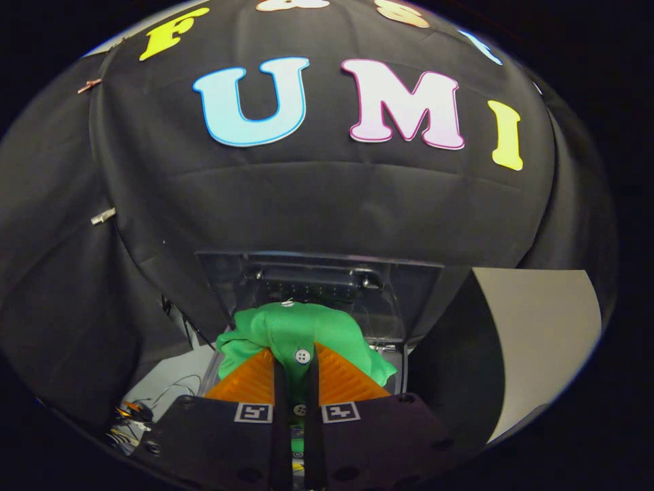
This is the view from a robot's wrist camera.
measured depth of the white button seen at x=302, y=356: 0.12 m
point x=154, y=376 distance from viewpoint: 0.79 m
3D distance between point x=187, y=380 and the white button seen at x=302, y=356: 1.29 m
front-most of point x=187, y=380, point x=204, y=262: point x=204, y=262
